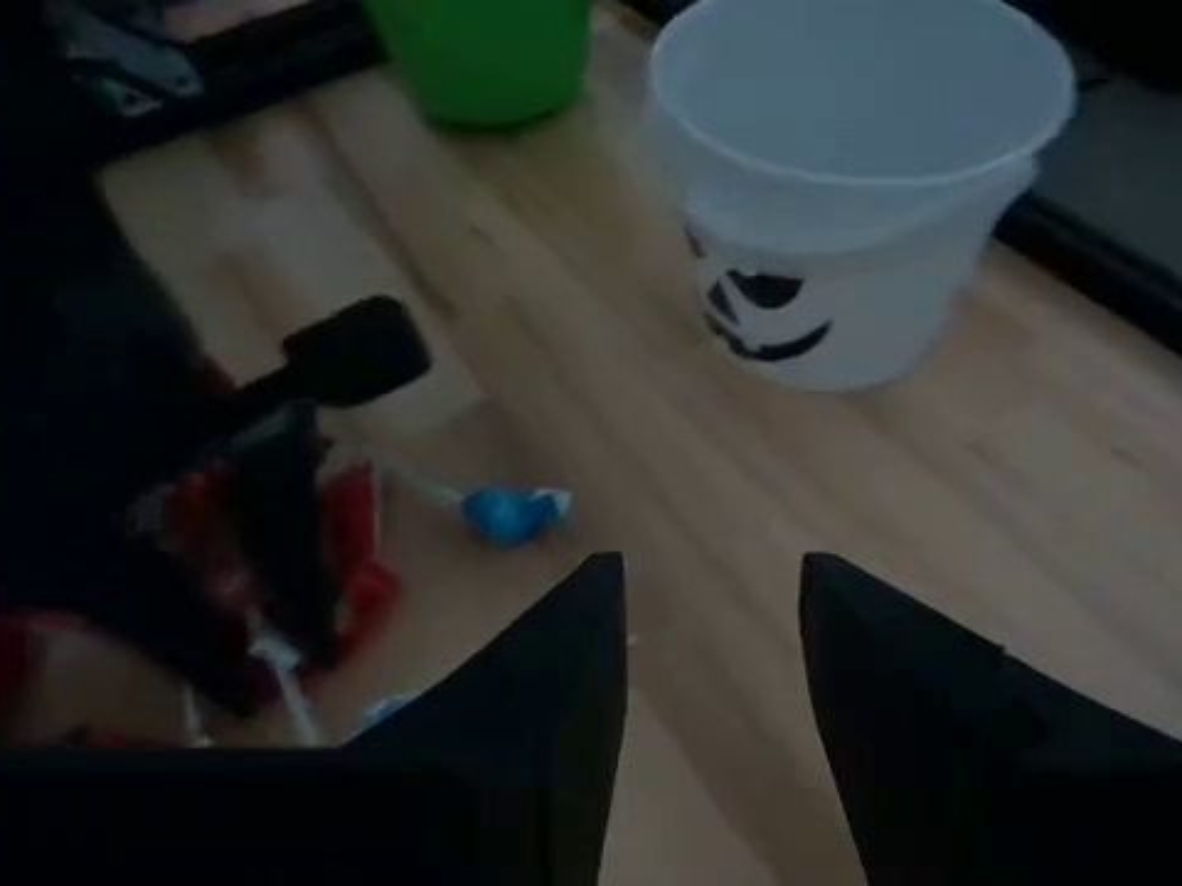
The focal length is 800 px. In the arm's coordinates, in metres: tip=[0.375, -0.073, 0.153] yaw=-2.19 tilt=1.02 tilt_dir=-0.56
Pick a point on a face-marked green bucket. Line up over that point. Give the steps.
Face-marked green bucket: pixel (486, 52)
Going straight down, the gripper lands at: (731, 844)
Offset right in the picture ≈ -0.107 m
Offset up in the picture ≈ 0.372 m
Picture right, in the arm's axes = (cos(yaw), sin(yaw)) = (cos(-2.19), sin(-2.19)) = (-0.580, -0.814)
Picture up, in the arm's axes = (-sin(yaw), cos(yaw)) = (0.814, -0.580)
Move = offset right * picture right + offset up * picture up = -0.107 * (-0.580, -0.814) + 0.372 * (0.814, -0.580) = (0.365, -0.129) m
New position = tip + move = (0.375, -0.073) + (0.365, -0.129) = (0.740, -0.202) m
Length of the move = sqrt(0.365^2 + (-0.129)^2) = 0.387 m
Lined up before moving (within 0.02 m)? 0.387 >= 0.02, so no
